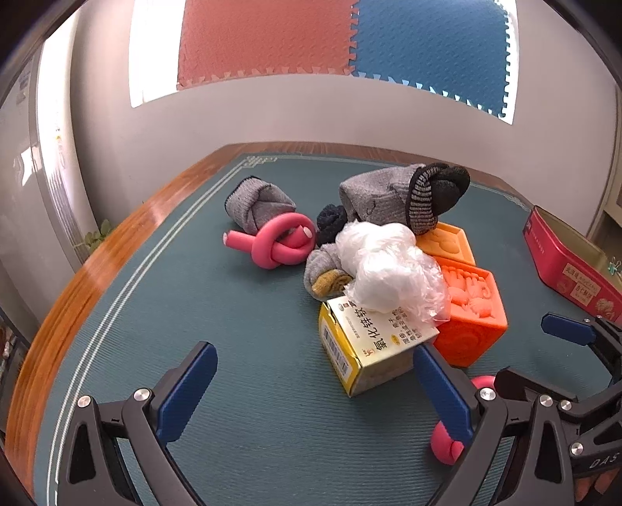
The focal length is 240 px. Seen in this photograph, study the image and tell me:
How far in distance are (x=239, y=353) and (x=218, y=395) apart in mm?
34

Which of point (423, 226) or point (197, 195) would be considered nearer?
point (423, 226)

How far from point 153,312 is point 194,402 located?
12.8 cm

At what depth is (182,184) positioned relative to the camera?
398mm

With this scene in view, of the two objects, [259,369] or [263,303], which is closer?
[259,369]

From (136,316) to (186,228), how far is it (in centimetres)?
14.0

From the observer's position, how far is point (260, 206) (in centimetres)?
21.2

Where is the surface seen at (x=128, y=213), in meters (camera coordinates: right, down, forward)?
(-0.826, -0.274, 0.809)

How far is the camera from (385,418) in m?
0.121

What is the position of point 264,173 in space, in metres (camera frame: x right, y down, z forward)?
(-0.093, -0.191, 0.418)

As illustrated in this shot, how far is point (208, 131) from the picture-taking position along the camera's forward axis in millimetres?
631

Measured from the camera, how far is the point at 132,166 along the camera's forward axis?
679mm

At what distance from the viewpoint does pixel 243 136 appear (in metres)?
0.648

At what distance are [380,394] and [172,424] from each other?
0.118m

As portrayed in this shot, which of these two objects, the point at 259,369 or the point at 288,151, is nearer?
the point at 259,369

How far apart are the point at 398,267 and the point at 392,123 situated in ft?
2.314

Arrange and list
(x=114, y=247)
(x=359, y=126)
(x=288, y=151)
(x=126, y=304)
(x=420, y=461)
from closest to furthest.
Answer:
(x=420, y=461), (x=126, y=304), (x=114, y=247), (x=288, y=151), (x=359, y=126)

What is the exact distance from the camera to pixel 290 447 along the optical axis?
108 millimetres

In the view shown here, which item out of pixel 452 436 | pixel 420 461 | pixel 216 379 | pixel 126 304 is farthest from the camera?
pixel 126 304

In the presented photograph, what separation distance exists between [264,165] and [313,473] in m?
0.499

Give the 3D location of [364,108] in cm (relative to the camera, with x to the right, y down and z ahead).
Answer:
(15.3, -49.7, 58.1)

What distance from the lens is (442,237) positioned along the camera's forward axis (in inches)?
6.89

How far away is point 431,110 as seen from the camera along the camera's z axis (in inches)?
21.78
